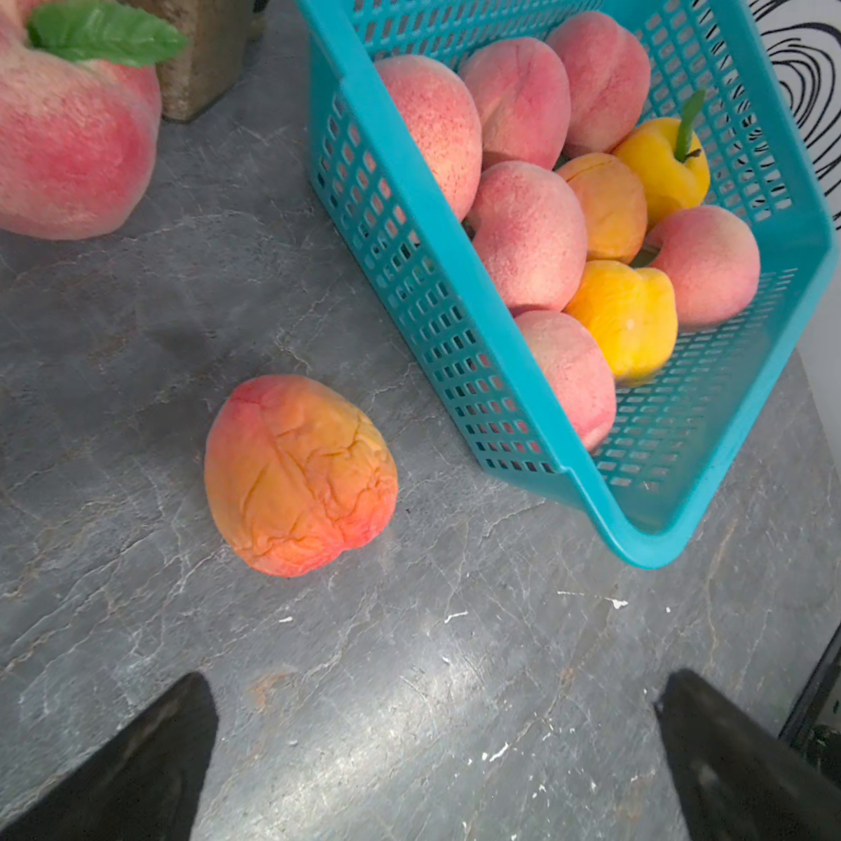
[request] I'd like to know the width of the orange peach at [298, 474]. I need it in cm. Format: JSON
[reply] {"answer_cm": 6.3}
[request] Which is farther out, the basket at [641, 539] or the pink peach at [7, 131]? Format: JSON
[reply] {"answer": "basket"}
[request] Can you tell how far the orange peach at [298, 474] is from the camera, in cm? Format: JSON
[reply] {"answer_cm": 15.9}
